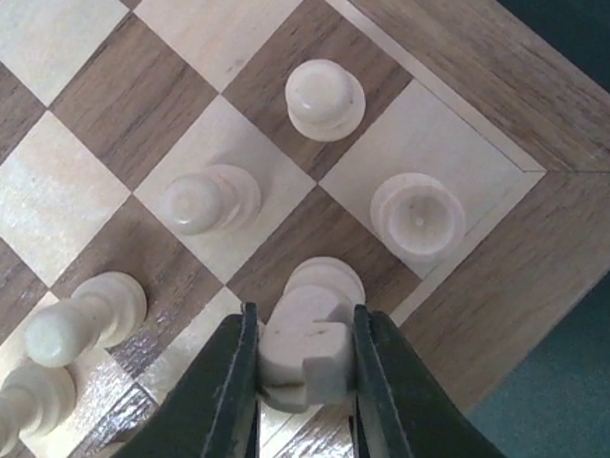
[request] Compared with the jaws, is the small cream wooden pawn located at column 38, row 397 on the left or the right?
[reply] Confirmed: left.
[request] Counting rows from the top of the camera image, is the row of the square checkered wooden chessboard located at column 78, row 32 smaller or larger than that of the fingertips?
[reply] The row number is smaller for the square checkered wooden chessboard located at column 78, row 32.
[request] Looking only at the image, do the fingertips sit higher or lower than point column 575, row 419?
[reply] In the image, the fingertips appear higher than point column 575, row 419.
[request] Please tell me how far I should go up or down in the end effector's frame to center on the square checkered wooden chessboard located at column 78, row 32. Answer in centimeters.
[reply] Go 4.1 cm up.
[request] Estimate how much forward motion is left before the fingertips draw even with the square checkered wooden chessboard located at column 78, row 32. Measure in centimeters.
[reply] 5.6 cm ahead.
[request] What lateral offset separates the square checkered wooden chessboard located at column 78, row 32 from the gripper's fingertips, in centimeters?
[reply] Roughly 5.4 cm to the left.
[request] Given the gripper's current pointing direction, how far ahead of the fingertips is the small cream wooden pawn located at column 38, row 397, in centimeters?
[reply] 0.9 cm.
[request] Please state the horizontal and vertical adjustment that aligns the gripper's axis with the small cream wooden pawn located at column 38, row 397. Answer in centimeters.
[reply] It's 5.7 cm to the left and 2.6 cm down.
